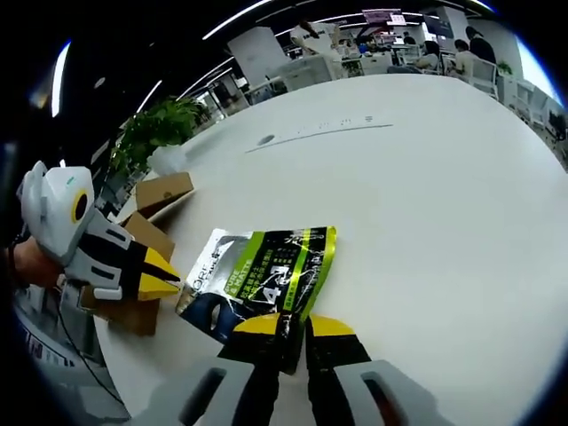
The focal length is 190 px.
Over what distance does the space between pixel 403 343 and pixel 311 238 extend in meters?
0.108

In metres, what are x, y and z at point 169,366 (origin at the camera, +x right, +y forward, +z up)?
(-0.140, 0.134, -0.158)

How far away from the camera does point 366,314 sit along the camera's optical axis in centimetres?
11.4

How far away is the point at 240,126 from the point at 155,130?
317 mm

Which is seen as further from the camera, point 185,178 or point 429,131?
point 185,178

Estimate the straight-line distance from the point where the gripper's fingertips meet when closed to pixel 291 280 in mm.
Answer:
23

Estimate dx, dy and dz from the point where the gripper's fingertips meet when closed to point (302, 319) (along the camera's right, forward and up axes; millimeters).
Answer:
(-5, -13, -5)

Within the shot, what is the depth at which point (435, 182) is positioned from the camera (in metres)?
0.152

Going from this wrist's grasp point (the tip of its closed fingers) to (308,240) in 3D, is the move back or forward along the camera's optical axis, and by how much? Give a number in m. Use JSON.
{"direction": "forward", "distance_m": 0.023}

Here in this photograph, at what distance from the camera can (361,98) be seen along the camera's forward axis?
1.218ft

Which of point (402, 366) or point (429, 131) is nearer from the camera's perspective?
point (402, 366)

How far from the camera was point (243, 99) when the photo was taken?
406.6 centimetres

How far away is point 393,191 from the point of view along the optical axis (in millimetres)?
169

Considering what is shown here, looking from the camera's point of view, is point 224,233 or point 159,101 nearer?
point 224,233

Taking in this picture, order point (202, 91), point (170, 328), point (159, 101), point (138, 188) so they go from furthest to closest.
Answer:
point (202, 91) → point (159, 101) → point (138, 188) → point (170, 328)

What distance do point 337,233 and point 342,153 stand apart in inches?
5.40

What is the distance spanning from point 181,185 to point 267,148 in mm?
182

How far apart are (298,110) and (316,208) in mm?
408

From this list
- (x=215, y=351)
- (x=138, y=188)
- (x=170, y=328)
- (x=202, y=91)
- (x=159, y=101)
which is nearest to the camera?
(x=215, y=351)

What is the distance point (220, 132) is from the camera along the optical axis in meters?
0.699

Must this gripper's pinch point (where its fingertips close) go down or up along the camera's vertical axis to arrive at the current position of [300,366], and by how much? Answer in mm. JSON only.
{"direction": "down", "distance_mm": 43}

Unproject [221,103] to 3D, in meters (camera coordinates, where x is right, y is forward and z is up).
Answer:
(-2.101, 4.296, 3.652)

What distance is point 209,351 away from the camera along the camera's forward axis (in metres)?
0.136

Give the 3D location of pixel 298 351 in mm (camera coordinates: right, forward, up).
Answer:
(4, 107, -84)

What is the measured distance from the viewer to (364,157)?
0.716 feet

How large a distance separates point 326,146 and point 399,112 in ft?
0.599

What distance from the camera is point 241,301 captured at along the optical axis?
14.0 cm
